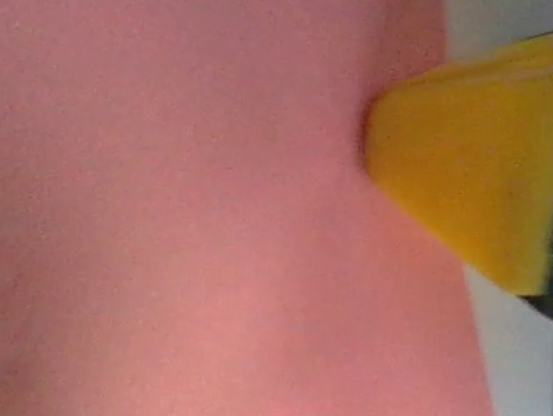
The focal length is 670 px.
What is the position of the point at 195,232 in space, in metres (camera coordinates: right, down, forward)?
(-0.012, 0.004, 0.101)

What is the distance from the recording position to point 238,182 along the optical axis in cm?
10.5

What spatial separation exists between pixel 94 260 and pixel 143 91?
24mm

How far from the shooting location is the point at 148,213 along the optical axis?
0.096 m

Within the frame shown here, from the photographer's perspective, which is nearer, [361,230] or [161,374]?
[161,374]

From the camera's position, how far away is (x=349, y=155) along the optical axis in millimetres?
117

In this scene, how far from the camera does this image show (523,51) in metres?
0.124

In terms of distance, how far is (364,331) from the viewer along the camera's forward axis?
0.124 meters

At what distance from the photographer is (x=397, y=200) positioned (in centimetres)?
11.7

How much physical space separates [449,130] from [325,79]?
23mm

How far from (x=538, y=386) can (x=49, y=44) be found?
5.48 inches

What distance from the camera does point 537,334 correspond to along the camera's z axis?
0.524 ft

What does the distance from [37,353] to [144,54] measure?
4.2 centimetres

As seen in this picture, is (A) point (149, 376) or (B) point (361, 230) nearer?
(A) point (149, 376)

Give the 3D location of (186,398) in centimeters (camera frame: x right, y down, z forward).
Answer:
(-1.4, 3.0, 10.3)

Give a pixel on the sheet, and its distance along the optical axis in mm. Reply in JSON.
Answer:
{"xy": [146, 197], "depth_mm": 96}

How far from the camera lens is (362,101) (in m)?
0.117

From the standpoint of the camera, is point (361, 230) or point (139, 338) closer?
point (139, 338)
